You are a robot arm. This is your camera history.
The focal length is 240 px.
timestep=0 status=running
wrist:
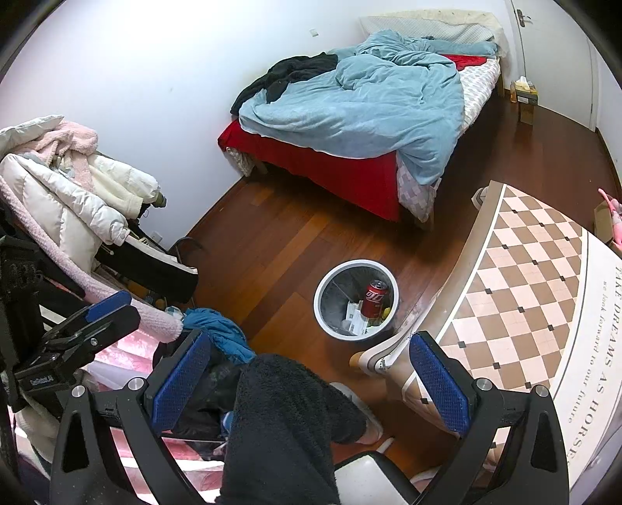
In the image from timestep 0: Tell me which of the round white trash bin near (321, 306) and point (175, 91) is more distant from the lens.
Point (175, 91)
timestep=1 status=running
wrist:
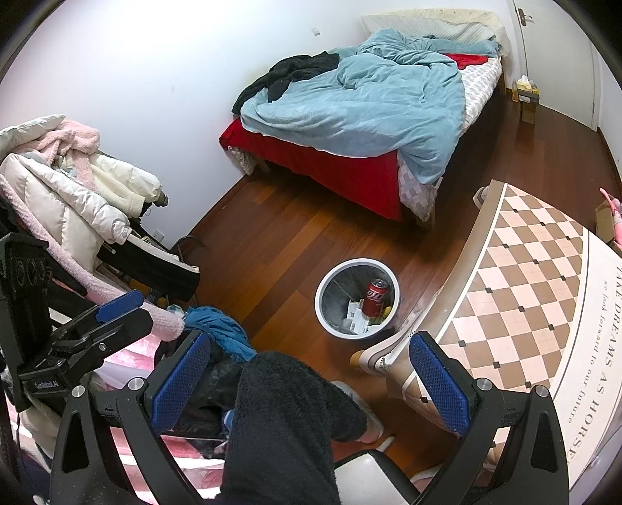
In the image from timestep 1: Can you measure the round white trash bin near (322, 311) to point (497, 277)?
Around 0.482 meters
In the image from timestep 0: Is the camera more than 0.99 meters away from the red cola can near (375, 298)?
No
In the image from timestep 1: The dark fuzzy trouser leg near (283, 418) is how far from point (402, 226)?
Around 0.946 meters
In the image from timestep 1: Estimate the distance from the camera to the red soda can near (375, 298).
Around 0.696 meters
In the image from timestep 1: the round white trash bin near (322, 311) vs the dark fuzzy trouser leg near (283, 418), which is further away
The round white trash bin
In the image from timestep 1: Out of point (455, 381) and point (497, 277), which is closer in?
Point (455, 381)
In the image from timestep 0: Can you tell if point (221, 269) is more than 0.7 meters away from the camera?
Yes
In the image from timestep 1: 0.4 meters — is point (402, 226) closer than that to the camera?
No
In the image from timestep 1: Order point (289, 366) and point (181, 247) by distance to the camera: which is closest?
Point (289, 366)
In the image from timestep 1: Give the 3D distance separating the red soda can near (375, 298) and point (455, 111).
Around 0.692 meters
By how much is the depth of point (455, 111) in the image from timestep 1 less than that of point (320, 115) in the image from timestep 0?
0.207 meters
